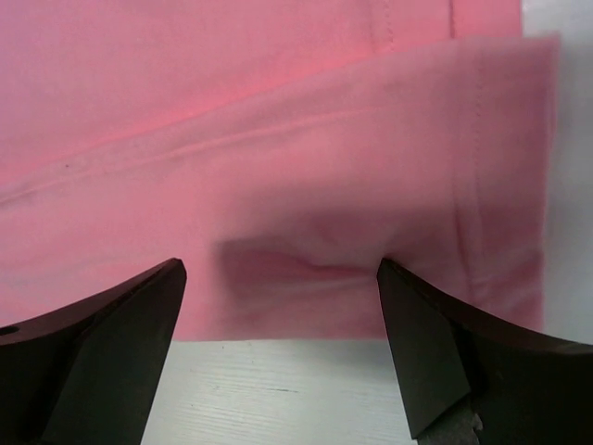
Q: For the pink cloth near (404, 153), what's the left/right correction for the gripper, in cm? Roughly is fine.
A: Right: 4 cm
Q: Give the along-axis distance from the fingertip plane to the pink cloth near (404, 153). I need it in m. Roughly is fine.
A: 0.02 m
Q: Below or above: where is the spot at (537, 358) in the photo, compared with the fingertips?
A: Below
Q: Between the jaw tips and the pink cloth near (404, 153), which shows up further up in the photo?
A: The pink cloth near (404, 153)
